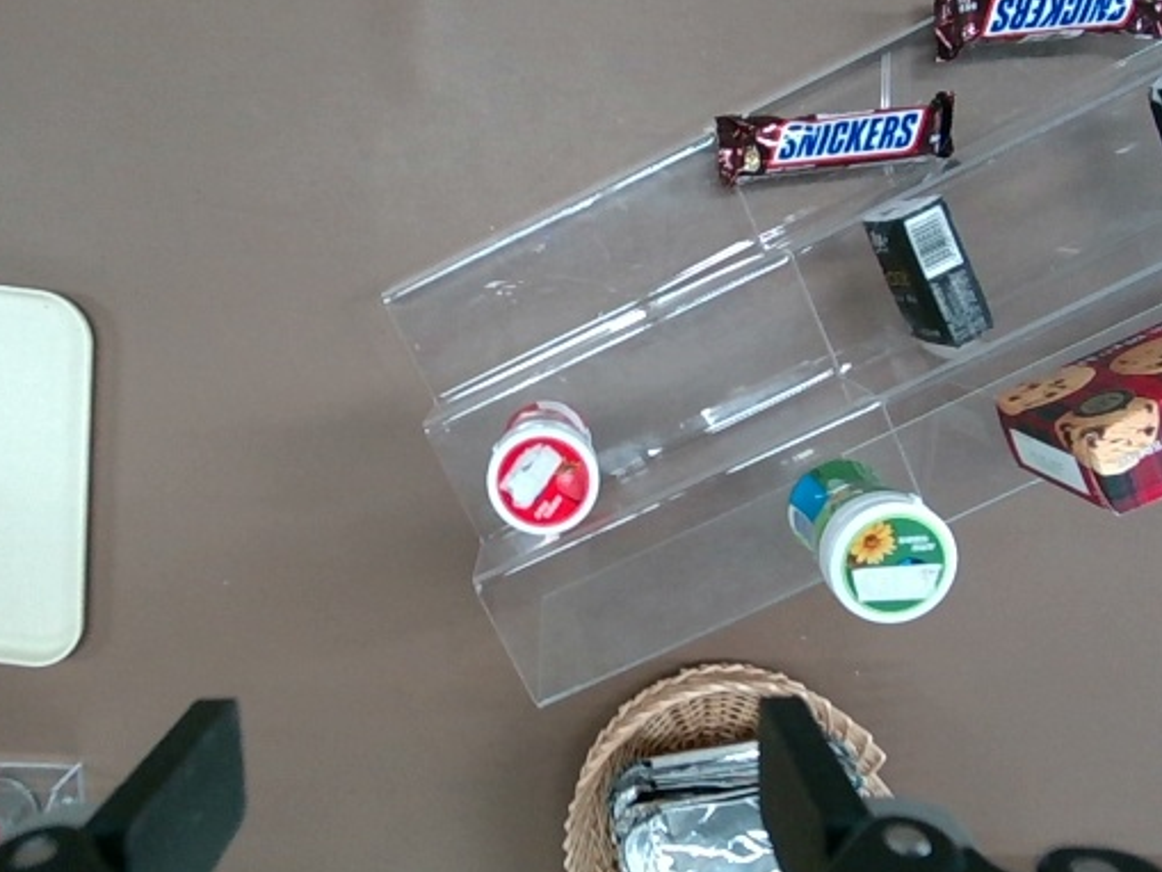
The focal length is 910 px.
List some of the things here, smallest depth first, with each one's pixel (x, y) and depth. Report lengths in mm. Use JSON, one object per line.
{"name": "white bottle green lid", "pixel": [886, 555], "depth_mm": 355}
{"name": "white red round container", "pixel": [542, 473], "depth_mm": 405}
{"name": "small black box", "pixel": [916, 243], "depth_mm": 441}
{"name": "Snickers candy bar", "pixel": [747, 147], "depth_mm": 513}

